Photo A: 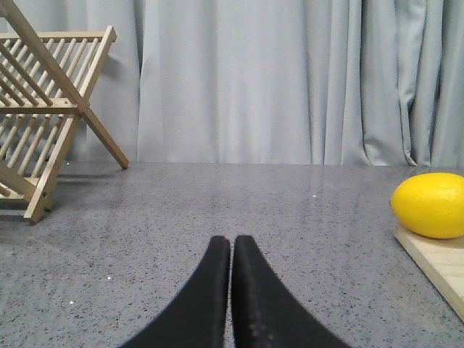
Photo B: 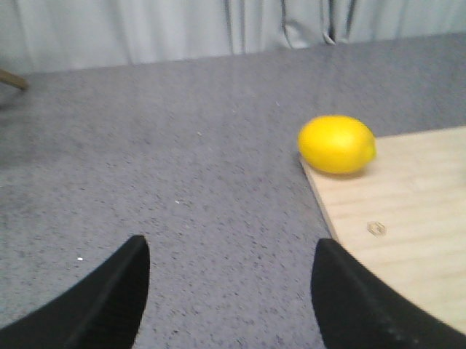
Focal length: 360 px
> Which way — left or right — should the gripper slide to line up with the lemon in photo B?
right
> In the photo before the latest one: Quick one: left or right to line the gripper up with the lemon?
right
